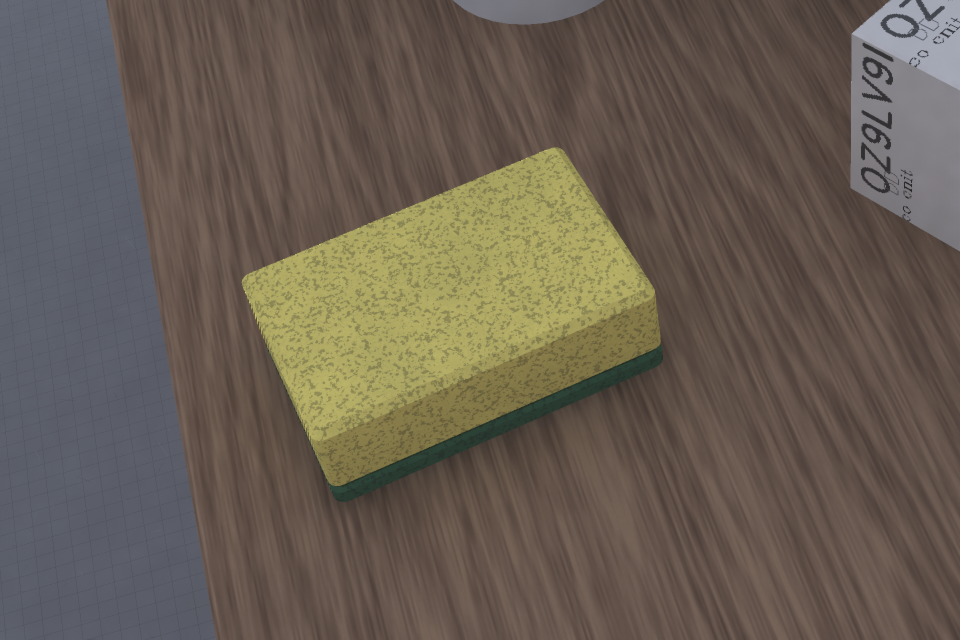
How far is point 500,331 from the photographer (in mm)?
428

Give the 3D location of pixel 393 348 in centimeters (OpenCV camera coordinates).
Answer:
(-2.0, 0.7, 43.0)

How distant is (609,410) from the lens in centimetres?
44.5

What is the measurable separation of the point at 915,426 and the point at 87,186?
1107 mm

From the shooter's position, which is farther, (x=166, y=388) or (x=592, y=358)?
(x=166, y=388)

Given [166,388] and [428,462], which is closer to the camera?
[428,462]

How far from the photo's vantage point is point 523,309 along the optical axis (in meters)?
0.43

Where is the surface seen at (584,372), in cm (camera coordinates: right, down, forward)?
(2.5, 1.2, 44.0)

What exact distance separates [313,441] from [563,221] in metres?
0.08

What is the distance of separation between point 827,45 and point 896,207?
0.07m

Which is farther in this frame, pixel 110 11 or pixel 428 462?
pixel 110 11

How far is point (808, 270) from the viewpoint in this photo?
462 millimetres

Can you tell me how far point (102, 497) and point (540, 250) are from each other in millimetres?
873

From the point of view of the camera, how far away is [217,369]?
0.47 meters

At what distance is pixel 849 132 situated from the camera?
0.49 metres

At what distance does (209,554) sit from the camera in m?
0.44

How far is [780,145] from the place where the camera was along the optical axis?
1.608 ft

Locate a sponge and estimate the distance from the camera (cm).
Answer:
[454, 321], 43.2 cm
